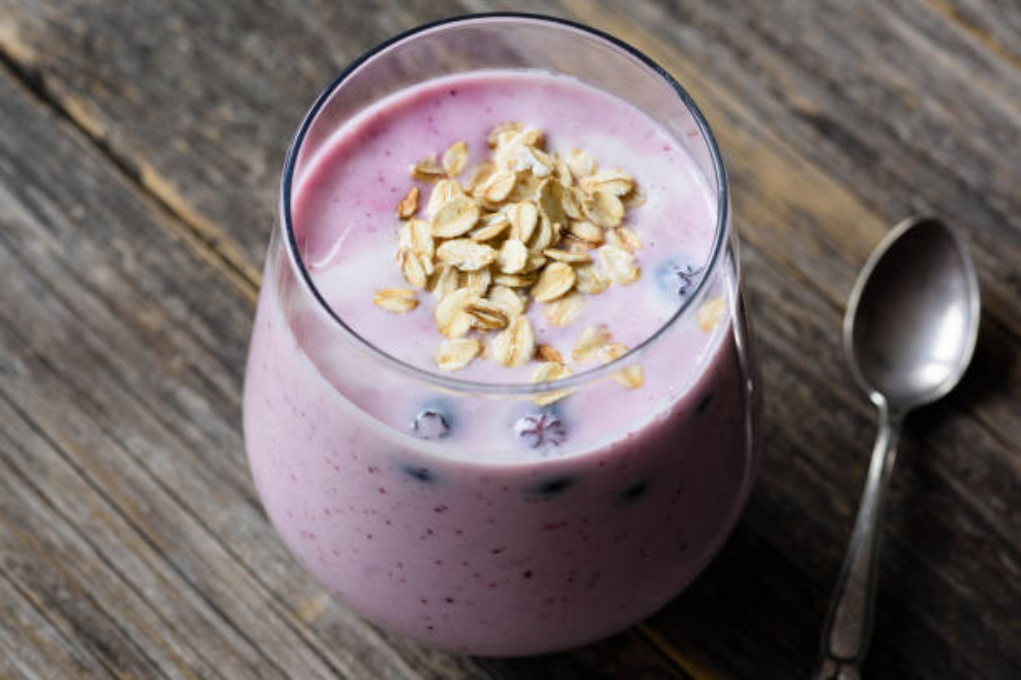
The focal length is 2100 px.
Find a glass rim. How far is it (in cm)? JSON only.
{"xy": [491, 385], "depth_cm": 32.9}
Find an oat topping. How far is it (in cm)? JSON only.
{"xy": [518, 252], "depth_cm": 36.4}
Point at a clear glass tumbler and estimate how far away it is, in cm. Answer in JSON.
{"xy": [489, 505], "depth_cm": 35.1}
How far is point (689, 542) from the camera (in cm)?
38.2
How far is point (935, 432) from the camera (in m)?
0.457
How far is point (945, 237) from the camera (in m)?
0.466
